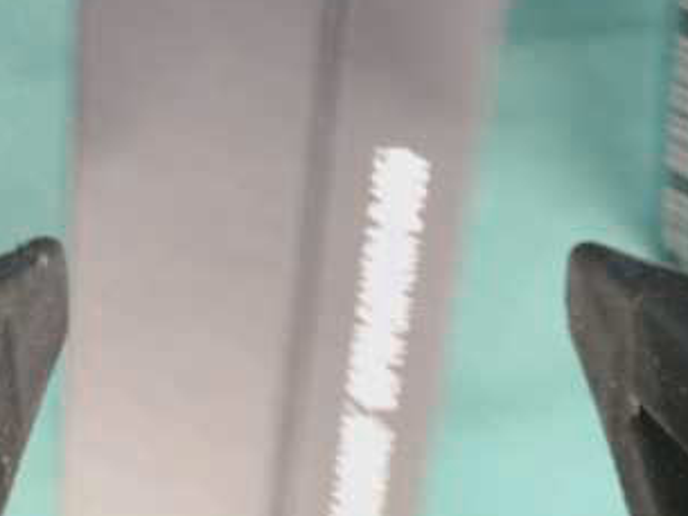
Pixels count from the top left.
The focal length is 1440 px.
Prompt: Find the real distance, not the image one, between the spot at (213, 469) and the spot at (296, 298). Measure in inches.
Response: 1.1 inches.

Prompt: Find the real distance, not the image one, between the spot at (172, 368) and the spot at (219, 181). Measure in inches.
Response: 1.1 inches.

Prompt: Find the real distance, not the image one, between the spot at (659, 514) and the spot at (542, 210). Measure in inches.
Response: 6.4 inches.

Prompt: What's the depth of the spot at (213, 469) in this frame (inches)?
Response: 8.0 inches.

